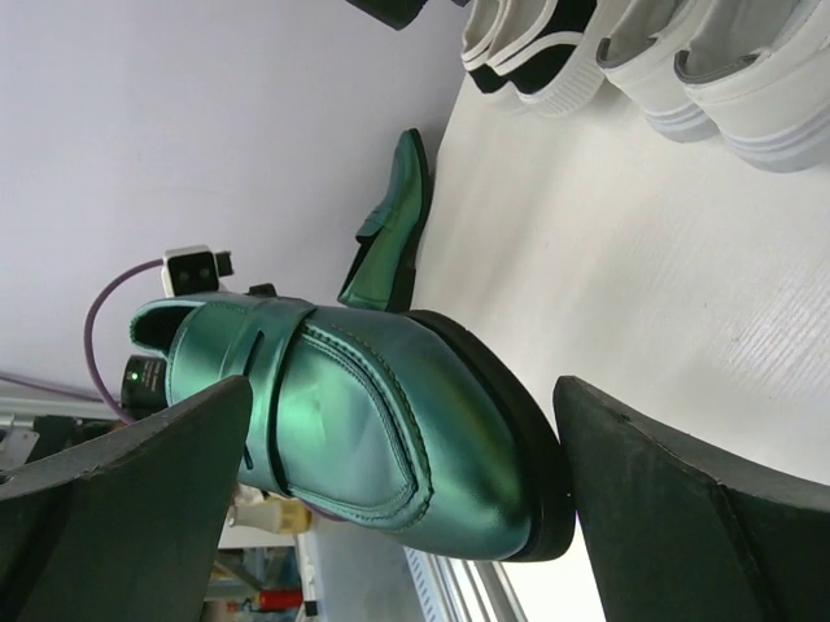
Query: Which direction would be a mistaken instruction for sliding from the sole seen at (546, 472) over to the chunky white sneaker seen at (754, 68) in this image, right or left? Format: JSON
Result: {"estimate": "left"}
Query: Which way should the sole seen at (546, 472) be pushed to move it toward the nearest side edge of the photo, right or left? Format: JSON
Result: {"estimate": "right"}
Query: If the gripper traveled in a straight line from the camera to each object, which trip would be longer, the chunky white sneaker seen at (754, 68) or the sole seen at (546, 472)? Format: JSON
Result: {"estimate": "the chunky white sneaker"}
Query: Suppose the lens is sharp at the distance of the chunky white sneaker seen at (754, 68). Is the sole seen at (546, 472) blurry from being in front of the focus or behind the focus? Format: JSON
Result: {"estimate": "in front of the focus"}
